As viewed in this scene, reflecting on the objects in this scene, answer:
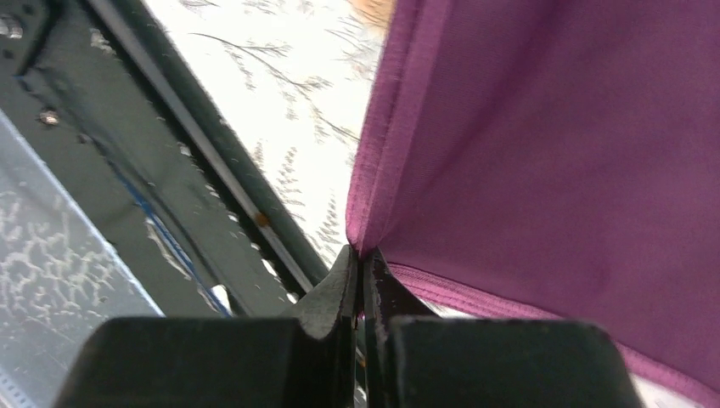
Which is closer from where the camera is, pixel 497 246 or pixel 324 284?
pixel 324 284

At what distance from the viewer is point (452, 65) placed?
0.148 m

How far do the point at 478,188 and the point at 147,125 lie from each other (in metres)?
0.200

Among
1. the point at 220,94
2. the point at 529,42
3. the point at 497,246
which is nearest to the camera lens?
the point at 529,42

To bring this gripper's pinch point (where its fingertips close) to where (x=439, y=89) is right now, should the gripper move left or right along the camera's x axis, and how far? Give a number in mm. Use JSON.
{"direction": "right", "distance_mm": 32}

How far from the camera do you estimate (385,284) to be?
10.0 centimetres

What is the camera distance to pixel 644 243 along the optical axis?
167 millimetres

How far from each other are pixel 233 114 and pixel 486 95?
0.437 ft

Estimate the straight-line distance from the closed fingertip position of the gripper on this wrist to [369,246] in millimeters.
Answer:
18

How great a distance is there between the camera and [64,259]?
307 millimetres

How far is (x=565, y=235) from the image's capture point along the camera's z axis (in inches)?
6.92

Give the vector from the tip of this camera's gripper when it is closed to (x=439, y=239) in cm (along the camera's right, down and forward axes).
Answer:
(3.6, -0.4, 2.3)

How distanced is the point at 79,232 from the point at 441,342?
34.3 cm

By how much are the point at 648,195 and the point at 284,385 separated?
184 mm

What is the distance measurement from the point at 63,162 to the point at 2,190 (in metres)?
0.096

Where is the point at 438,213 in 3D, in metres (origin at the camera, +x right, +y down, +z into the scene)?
(0.035, 0.003, 0.171)

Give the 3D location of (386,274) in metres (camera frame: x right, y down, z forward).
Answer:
(0.007, 0.020, 0.108)

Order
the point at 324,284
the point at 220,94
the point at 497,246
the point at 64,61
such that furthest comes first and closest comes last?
the point at 64,61
the point at 220,94
the point at 497,246
the point at 324,284

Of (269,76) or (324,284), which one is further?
(269,76)

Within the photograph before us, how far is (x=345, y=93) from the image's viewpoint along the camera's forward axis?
0.582 ft

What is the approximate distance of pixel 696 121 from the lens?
0.140 m

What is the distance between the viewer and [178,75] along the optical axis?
207 millimetres

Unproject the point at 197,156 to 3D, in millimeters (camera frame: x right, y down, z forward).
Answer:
(-102, -32, 224)

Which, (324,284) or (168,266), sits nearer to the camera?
(324,284)

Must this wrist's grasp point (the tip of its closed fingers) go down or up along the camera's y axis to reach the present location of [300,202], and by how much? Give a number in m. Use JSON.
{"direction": "up", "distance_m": 0.021}

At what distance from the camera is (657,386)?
0.595 feet

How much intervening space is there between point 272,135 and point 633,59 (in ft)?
0.540
